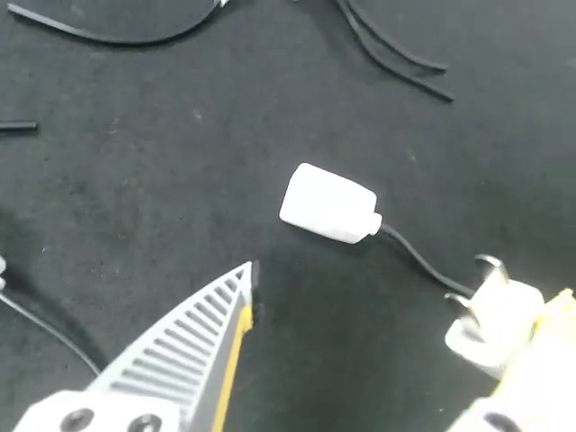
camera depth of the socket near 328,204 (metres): 0.222
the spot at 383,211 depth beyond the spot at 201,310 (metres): 0.149
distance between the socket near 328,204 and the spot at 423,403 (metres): 0.122
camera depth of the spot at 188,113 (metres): 0.232
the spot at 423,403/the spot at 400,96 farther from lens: spot at 400,96
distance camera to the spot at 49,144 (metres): 0.205
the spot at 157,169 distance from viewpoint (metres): 0.218
